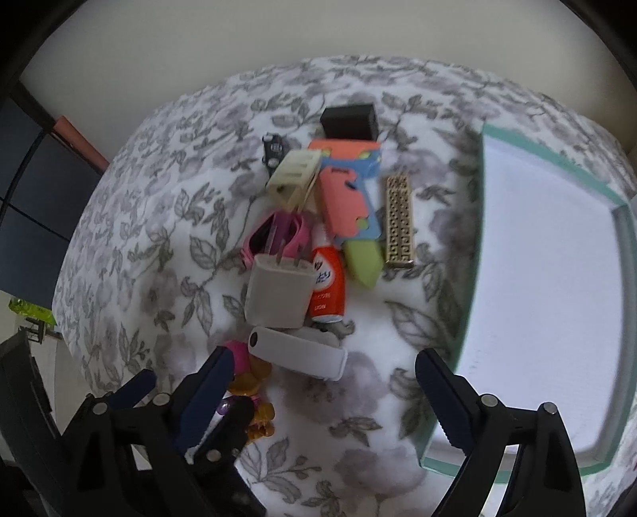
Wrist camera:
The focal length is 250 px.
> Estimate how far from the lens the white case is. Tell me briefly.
It's roughly 138 millimeters from the lens.
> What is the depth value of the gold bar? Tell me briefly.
It's roughly 176 millimeters from the lens.
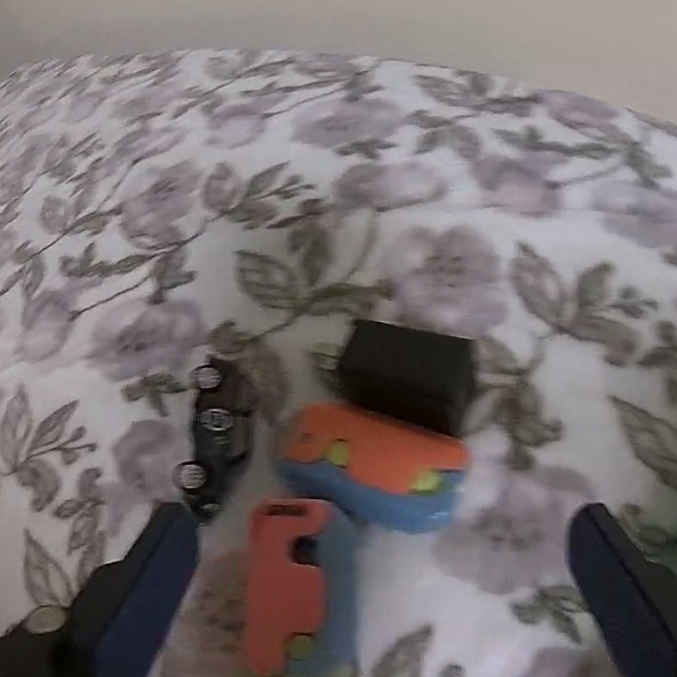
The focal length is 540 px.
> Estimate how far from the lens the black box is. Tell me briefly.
It's roughly 203 millimeters from the lens.
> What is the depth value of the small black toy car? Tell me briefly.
It's roughly 211 millimeters from the lens.
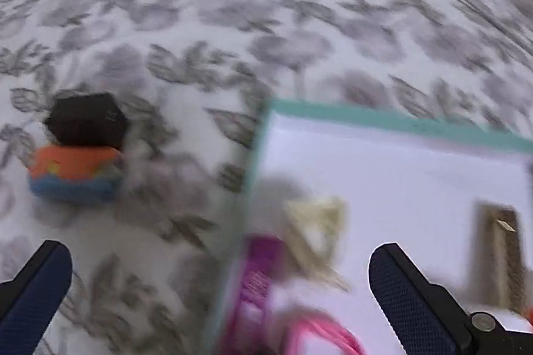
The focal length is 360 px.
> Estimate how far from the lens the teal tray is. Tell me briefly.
It's roughly 217 millimeters from the lens.
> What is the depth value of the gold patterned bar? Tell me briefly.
It's roughly 157 millimeters from the lens.
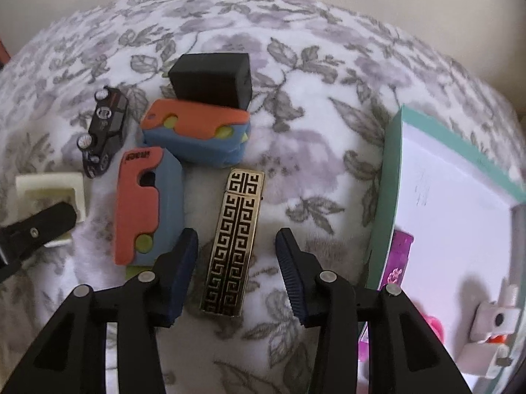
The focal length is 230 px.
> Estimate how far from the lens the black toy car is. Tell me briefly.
It's roughly 133 millimeters from the lens.
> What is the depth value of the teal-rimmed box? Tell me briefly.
It's roughly 116 millimeters from the lens.
